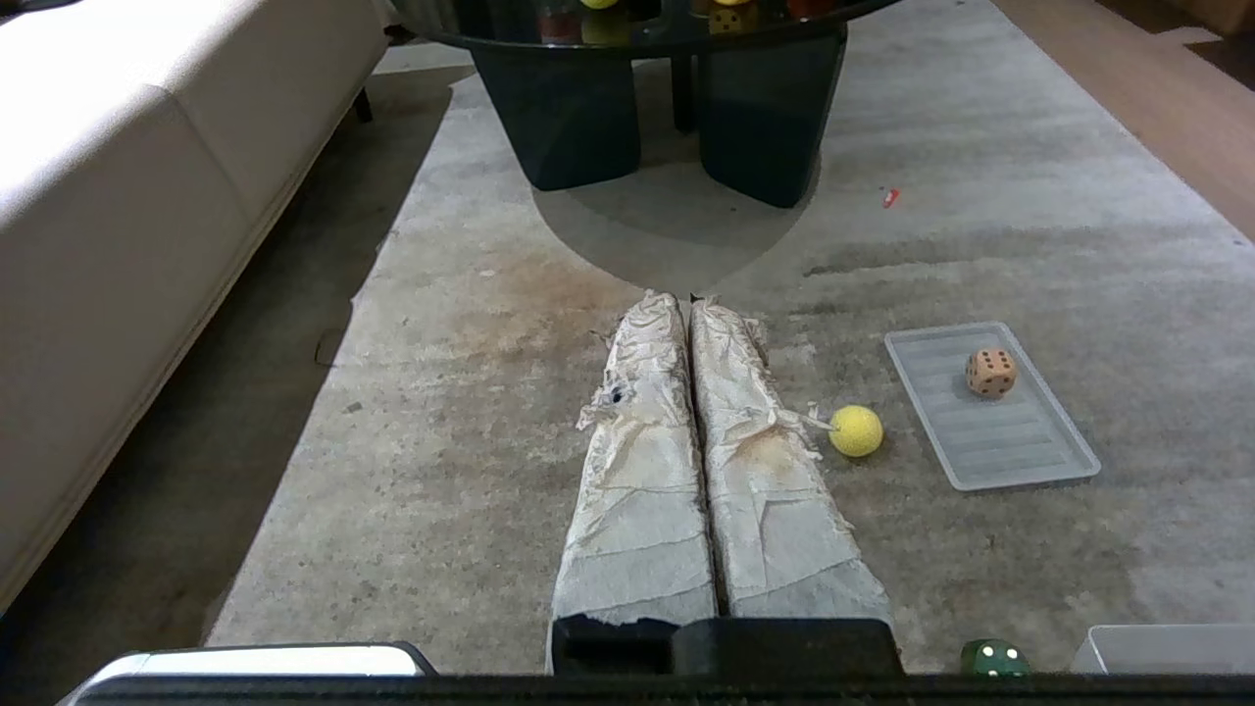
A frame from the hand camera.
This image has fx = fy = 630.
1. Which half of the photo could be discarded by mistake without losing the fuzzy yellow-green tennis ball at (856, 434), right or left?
Left
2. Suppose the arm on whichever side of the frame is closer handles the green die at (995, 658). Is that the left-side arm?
No
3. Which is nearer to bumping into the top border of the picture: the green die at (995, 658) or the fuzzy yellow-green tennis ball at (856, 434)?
The fuzzy yellow-green tennis ball
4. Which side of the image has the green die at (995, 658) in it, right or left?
Right
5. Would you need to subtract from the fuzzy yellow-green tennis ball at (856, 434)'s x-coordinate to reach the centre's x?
Yes
